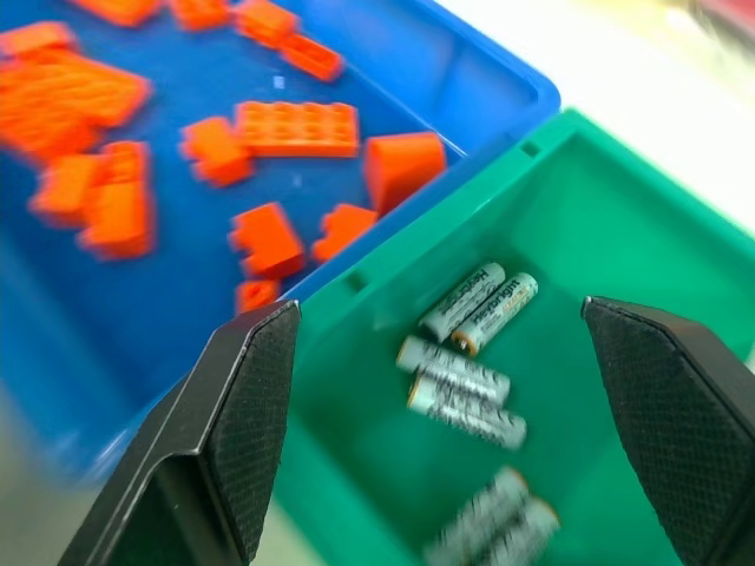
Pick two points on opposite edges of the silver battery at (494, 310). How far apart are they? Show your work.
Physical size ≈ 1.3 cm
Edge pixels: (486, 302), (507, 323)
Apparent size = √((507 − 486)² + (323 − 302)²) = 30 px
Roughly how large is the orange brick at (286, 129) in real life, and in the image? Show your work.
Physical size ≈ 6.3 cm
Edge pixels: (237, 129), (358, 129)
Apparent size = 358 − 237 = 121 px
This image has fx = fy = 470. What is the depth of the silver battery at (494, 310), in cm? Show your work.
Distance from the camera = focal length × physical size ÷ apparent size = 470 × 1.3 ÷ 30 = 20.4 cm
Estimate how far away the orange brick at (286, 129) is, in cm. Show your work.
Distance from the camera = focal length × physical size ÷ apparent size = 470 × 6.3 ÷ 121 = 24.5 cm
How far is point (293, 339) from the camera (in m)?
0.095
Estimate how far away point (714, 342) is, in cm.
6.9
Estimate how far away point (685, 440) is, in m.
0.067
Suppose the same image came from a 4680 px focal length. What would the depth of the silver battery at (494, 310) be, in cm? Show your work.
Distance from the camera = focal length × physical size ÷ apparent size = 4680 × 1.3 ÷ 30 = 202.8 cm
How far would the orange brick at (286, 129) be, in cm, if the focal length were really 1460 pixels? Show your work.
Distance from the camera = focal length × physical size ÷ apparent size = 1460 × 6.3 ÷ 121 = 76.0 cm
